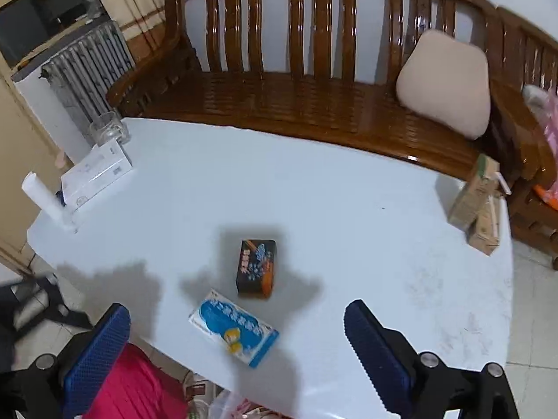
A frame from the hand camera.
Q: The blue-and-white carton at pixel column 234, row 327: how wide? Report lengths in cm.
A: 5.7 cm
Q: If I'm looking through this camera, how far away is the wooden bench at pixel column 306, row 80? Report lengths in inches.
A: 43.9 in
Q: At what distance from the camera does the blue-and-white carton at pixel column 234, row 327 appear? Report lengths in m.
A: 0.365 m
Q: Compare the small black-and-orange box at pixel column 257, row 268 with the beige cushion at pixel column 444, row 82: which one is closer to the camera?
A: the small black-and-orange box
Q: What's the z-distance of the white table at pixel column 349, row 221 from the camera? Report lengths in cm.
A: 41.9 cm
